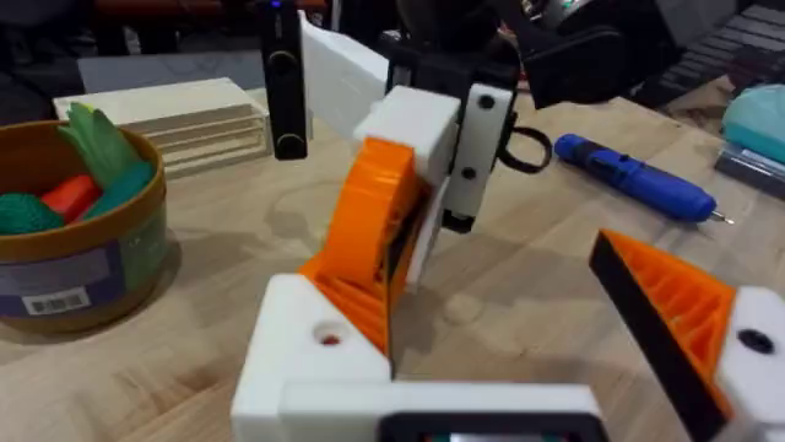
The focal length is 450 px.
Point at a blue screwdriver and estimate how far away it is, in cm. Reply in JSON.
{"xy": [669, 194], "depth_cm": 54.0}
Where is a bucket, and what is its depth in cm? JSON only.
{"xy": [80, 269], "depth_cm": 27.0}
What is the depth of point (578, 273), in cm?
44.5
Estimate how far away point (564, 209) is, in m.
0.535
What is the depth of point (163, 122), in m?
0.455
